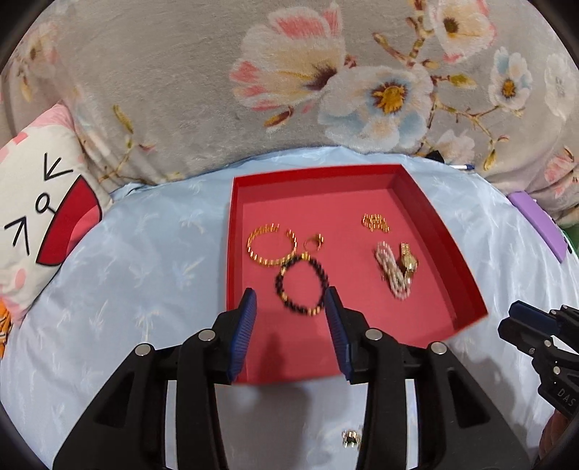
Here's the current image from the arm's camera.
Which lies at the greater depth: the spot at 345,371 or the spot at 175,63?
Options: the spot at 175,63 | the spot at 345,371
the spot at 175,63
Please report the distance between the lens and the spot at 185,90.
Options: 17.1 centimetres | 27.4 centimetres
27.4 centimetres
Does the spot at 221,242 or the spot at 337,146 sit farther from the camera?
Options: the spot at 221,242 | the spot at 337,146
the spot at 337,146
